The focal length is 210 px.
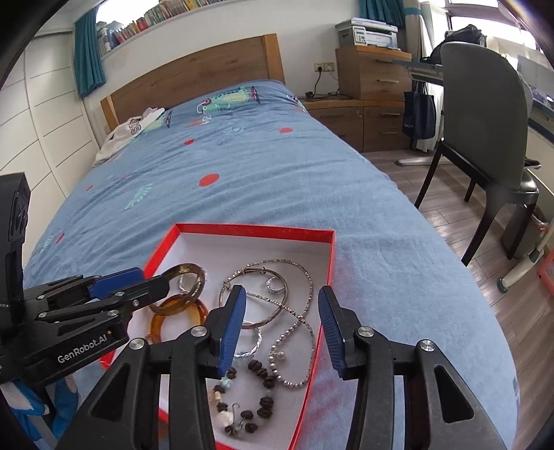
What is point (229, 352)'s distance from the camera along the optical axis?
7.5 cm

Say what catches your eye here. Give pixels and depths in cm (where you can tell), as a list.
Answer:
- small ring [271, 282]
- thin metal bangle [277, 312]
- grey chair [485, 114]
- white garment [131, 131]: 100.2 cm
- blue bedspread [242, 165]: 42.3 cm
- red-rimmed white box [252, 228]: 22.0 cm

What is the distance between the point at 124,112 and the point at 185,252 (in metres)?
1.870

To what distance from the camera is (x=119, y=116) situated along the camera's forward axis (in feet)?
3.983

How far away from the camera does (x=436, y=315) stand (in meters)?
0.151

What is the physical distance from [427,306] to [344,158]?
0.329 metres

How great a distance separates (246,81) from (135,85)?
93.8cm

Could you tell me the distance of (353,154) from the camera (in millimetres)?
429

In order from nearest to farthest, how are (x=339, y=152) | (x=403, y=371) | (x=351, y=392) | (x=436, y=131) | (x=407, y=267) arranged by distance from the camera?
(x=403, y=371), (x=351, y=392), (x=407, y=267), (x=339, y=152), (x=436, y=131)

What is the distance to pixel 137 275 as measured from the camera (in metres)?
0.161

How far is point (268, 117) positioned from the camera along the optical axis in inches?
28.66

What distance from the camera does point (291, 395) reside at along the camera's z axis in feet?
0.428

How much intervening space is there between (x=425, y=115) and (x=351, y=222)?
54.53 inches

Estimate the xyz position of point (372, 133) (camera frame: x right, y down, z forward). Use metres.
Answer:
(0.668, -0.761, 1.358)

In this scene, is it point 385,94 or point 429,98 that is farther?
point 385,94

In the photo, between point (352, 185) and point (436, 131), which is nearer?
point (352, 185)

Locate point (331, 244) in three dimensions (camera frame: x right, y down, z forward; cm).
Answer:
(4.7, 0.8, 20.1)

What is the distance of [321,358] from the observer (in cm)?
14.8
